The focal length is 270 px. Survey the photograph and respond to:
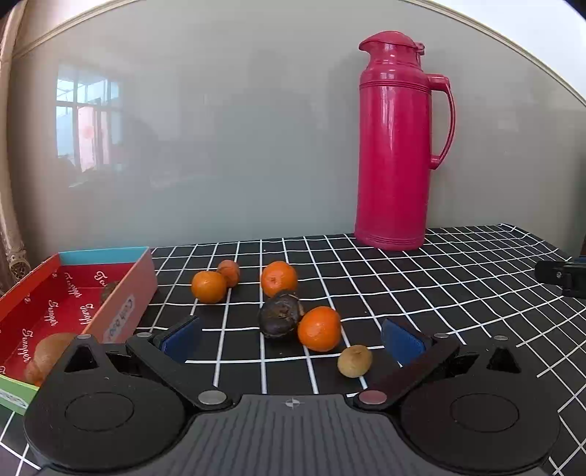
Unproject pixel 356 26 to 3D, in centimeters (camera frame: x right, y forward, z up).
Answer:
(12.5, 39.2, 44.6)

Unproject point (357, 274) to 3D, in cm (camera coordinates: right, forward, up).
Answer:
(8.9, 37.0, -3.0)

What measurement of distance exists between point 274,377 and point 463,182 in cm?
59.9

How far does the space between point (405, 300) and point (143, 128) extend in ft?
1.70

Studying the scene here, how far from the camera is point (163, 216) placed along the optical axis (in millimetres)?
486

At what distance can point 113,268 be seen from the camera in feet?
1.03

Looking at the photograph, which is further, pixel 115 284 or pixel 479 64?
pixel 479 64

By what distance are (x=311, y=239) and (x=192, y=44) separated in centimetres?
44.1

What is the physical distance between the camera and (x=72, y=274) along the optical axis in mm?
305

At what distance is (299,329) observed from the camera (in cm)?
22.9

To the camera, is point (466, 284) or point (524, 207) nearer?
point (466, 284)

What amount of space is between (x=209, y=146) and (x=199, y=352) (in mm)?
367

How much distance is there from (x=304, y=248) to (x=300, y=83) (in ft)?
1.00

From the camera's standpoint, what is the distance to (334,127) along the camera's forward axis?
46.9 cm

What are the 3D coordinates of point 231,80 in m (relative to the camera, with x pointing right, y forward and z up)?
(-0.111, 0.413, 0.310)

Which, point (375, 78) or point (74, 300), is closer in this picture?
point (74, 300)

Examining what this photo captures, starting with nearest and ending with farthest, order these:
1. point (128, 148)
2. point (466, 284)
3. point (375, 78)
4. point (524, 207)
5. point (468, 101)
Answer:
point (466, 284) < point (375, 78) < point (128, 148) < point (468, 101) < point (524, 207)

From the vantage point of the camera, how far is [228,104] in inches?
16.93

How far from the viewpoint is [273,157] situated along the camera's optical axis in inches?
18.79

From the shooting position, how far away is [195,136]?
44.2cm

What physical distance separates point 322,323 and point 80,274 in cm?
34.5

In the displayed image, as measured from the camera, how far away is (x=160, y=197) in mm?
473

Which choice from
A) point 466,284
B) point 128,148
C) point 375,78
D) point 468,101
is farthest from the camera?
point 468,101
